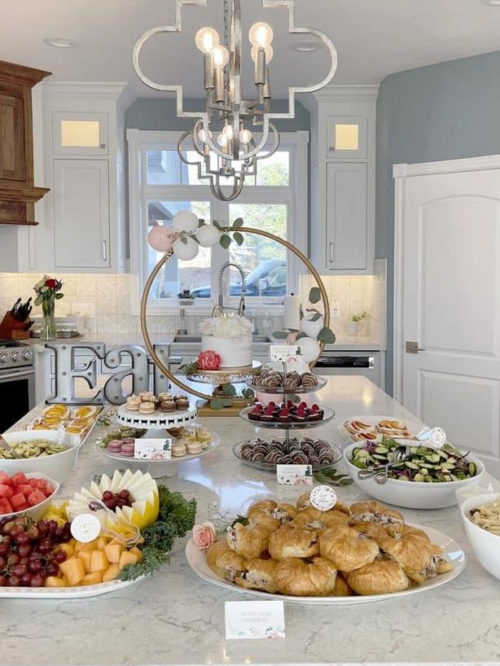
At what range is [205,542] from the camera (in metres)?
1.34

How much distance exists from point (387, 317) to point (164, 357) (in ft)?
4.92

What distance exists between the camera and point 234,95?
1.89 meters

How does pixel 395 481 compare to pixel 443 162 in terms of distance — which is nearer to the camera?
pixel 395 481

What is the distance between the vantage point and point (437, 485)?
1.63 meters

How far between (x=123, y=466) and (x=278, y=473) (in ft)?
1.63

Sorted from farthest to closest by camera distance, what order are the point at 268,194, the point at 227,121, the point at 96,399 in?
the point at 268,194
the point at 96,399
the point at 227,121

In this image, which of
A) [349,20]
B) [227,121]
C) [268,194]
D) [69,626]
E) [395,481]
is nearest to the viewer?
[69,626]

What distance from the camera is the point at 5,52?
4.18m

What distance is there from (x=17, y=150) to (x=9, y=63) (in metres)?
0.53

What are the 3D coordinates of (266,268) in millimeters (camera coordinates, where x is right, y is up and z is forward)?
(129, 500, 5540)

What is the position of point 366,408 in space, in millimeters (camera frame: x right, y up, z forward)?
(487, -317, 3002)

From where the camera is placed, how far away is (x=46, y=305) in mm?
4878

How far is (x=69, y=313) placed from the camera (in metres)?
5.31

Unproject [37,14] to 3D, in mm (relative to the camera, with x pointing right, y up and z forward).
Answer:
(-1048, 1574, 3540)

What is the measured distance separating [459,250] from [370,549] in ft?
11.4

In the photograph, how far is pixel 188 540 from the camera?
1.50 m

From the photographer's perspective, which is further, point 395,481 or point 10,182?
point 10,182

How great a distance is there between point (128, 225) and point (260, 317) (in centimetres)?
123

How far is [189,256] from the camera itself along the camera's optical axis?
239 centimetres

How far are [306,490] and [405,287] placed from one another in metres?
2.96

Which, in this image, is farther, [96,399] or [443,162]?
[443,162]

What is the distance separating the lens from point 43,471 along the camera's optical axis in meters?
1.81
